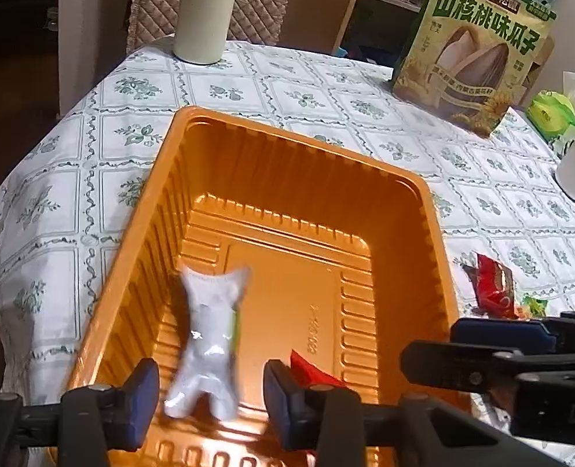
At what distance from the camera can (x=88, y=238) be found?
11.39 inches

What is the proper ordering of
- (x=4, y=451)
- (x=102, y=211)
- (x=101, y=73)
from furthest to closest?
1. (x=101, y=73)
2. (x=102, y=211)
3. (x=4, y=451)

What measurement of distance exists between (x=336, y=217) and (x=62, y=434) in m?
0.316

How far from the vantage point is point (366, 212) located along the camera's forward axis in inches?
14.46

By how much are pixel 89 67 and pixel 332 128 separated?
3.776ft

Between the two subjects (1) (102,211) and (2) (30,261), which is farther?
(1) (102,211)

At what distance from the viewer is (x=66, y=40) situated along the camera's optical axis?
3.884ft

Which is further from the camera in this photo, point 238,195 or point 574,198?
point 574,198

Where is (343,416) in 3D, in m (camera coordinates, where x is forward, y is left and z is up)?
(0.087, -0.013, -0.039)

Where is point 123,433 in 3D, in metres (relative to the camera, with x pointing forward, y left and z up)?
(0.085, 0.036, -0.045)

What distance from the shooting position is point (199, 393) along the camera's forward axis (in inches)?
8.67

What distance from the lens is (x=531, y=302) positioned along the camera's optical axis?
384 millimetres

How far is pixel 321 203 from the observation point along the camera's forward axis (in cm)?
36.1

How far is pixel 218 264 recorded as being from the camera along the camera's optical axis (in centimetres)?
31.1

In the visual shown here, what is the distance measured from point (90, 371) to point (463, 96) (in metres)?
0.630

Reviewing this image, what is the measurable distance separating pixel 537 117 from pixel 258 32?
778 millimetres

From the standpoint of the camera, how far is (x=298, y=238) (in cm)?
35.4

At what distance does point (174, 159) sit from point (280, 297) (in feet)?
0.402

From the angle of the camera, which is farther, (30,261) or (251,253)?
(251,253)

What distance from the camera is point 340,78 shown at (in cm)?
60.9

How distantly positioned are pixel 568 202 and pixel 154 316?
0.692 m

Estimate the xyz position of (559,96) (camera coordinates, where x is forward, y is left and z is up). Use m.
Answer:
(0.792, -0.621, 0.309)

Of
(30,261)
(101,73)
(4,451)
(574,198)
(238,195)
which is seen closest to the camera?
(4,451)
